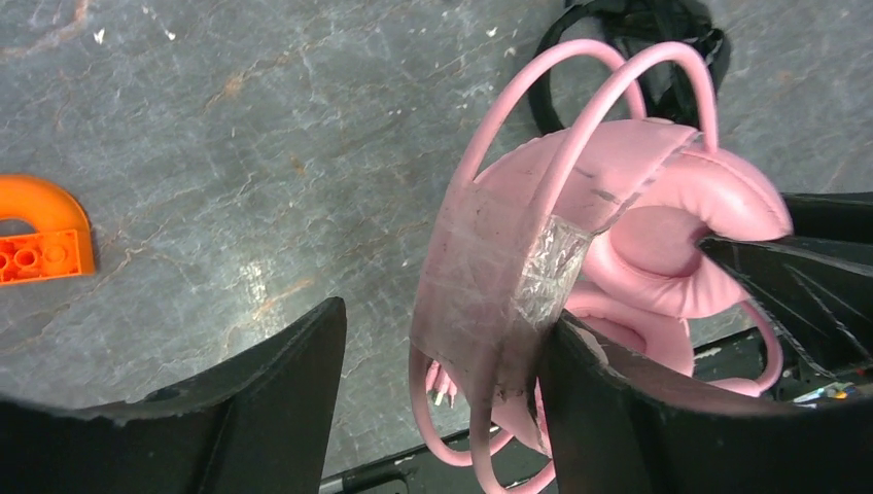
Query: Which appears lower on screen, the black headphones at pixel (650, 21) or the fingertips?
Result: The fingertips
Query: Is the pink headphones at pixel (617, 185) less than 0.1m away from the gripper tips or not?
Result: Yes
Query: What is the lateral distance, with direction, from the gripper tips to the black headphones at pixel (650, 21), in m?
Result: 0.183m right
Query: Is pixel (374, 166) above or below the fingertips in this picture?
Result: Above
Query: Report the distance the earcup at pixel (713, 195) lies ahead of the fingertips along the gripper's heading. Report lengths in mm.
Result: 56mm
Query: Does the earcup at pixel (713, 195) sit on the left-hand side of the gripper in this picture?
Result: No
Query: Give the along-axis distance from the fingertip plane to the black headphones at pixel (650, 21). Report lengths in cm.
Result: 31.3cm
